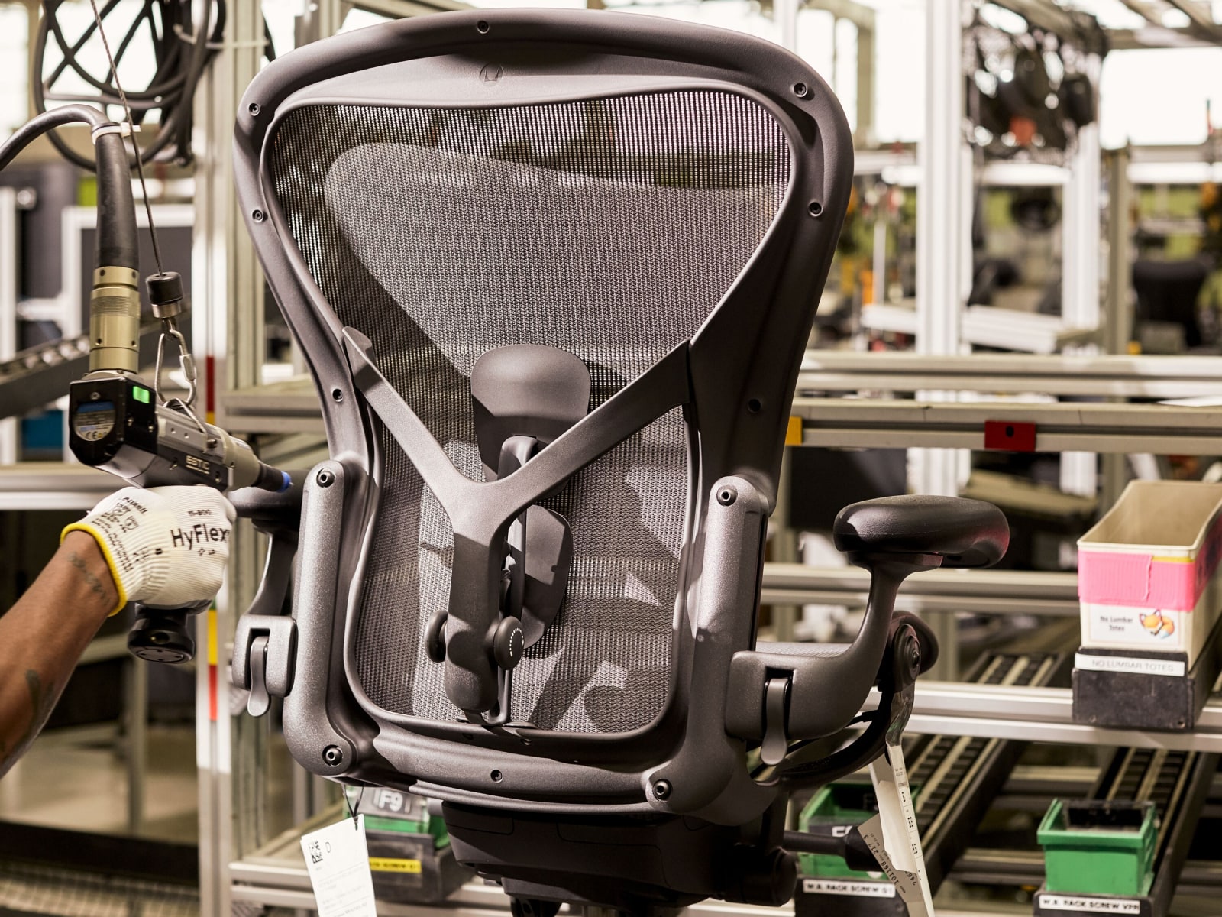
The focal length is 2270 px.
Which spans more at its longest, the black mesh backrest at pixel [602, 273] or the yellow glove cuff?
The black mesh backrest.

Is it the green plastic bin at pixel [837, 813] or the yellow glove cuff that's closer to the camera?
The yellow glove cuff.

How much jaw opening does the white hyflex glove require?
0.09 m.

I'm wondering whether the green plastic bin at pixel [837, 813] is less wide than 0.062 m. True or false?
False.

